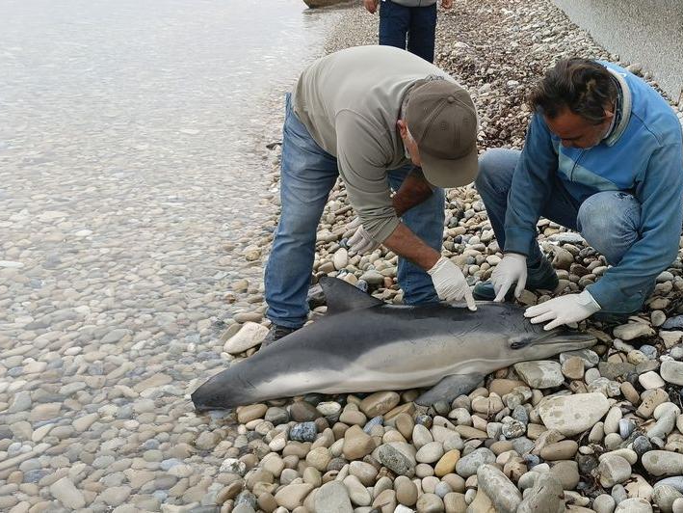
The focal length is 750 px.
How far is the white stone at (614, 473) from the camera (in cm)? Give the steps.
Edge pixels: (610, 453), (610, 488)
Real span ≈ 14.1 cm
Span in the image = 488 - 453 = 35 px
Distance from the camera = focal length * real span / span in the image = 750 * 14.1 / 35 = 302.1 cm
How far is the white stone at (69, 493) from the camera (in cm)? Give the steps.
Edge pixels: (56, 481), (79, 508)
Real span ≈ 16.7 cm
Span in the image = sqrt((79 - 56)^2 + (508 - 481)^2) = 35 px
Distance from the camera = focal length * real span / span in the image = 750 * 16.7 / 35 = 357.9 cm
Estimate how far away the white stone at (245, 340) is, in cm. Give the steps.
Edge pixels: (230, 354), (262, 324)
Real span ≈ 26.5 cm
Span in the image = sqrt((262 - 230)^2 + (354 - 324)^2) = 44 px
Distance from the camera = focal length * real span / span in the image = 750 * 26.5 / 44 = 451.7 cm
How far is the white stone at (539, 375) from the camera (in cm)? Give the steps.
Edge pixels: (514, 371), (560, 365)
Real span ≈ 23.3 cm
Span in the image = sqrt((560 - 514)^2 + (371 - 365)^2) = 46 px
Distance from the camera = focal length * real span / span in the image = 750 * 23.3 / 46 = 379.9 cm
